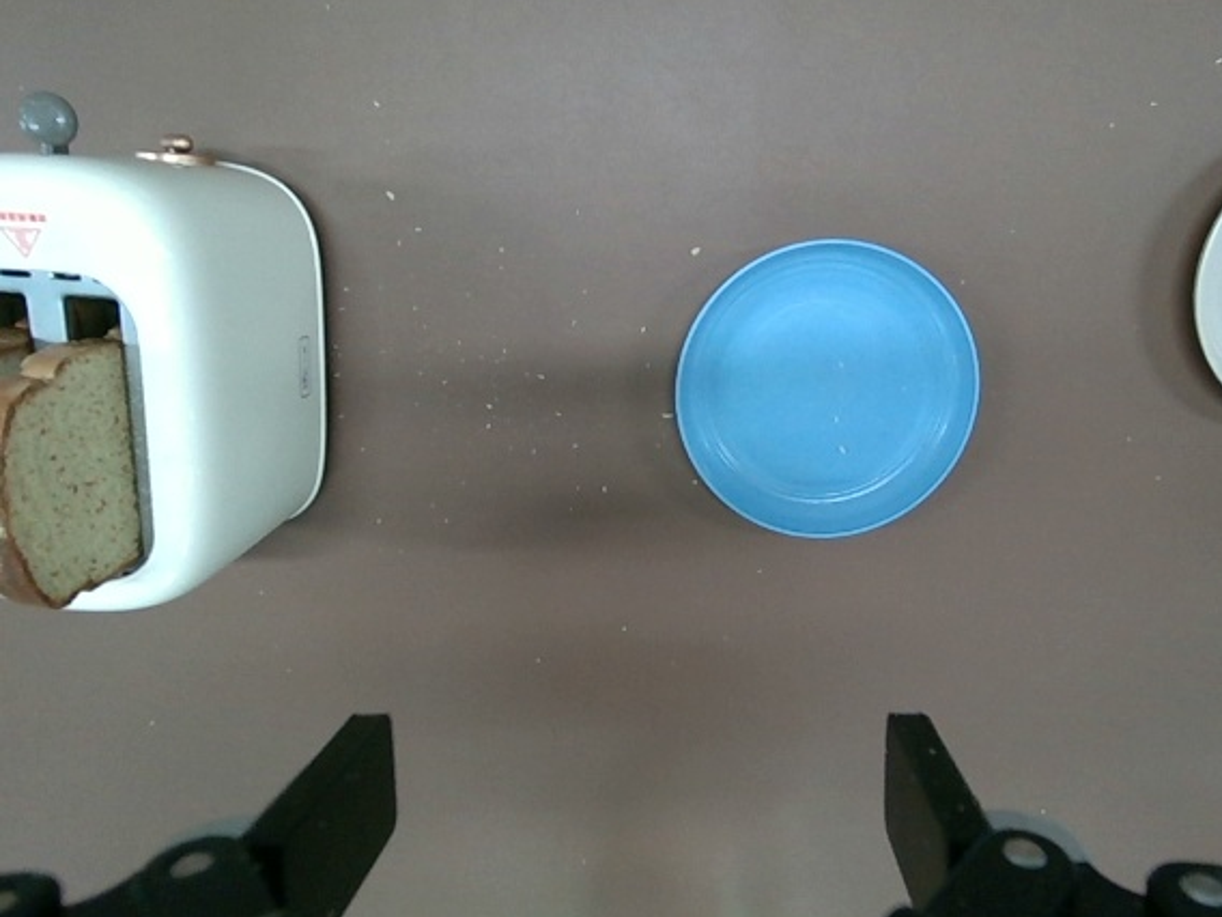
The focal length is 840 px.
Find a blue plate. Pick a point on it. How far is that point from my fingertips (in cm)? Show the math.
Where the fingertips would meet: at (643, 731), depth ≈ 16.4 cm
Blue plate: at (829, 369), depth ≈ 55.9 cm
Forward = object depth − fingertip depth = 55.9 − 16.4 = 39.5 cm
Right of the fingertips ≈ 10.0 cm
Down from the fingertips ≈ -9.4 cm
Total distance = √(forward² + right² + down²) = √(39.5² + 10.0² + (-9.4)²) = 41.8 cm
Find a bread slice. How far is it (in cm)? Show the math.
Position in the image: (69, 491)
Edge pixels: (72, 343), (72, 599)
Size in the image = 599 − 343 = 256 px
Actual size ≈ 11.3 cm
Distance = focal length × actual size ÷ size in the image = 840 × 11.3 ÷ 256 = 37.1 cm
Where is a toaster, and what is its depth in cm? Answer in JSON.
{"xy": [179, 246], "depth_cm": 38.5}
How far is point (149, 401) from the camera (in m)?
0.391
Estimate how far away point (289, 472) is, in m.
0.502
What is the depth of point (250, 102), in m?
0.512
